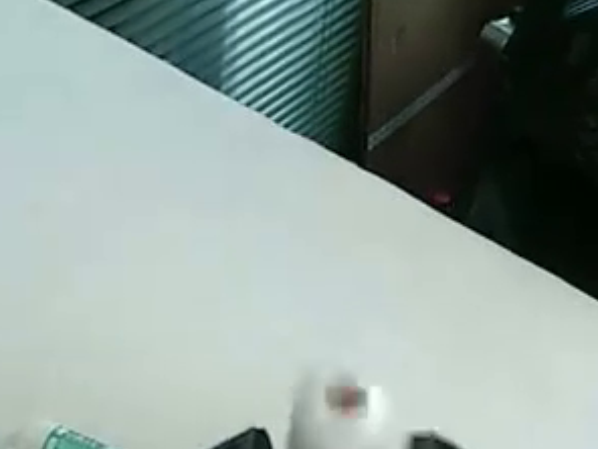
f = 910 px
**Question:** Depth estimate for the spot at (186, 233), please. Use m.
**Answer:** about 0.522 meters

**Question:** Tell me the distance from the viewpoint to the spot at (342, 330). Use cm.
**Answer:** about 48.1 centimeters

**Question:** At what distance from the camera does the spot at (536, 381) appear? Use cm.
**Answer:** about 46.7 centimeters

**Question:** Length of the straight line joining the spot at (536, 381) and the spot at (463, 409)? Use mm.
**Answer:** about 46 millimeters

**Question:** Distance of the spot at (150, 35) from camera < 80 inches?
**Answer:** yes

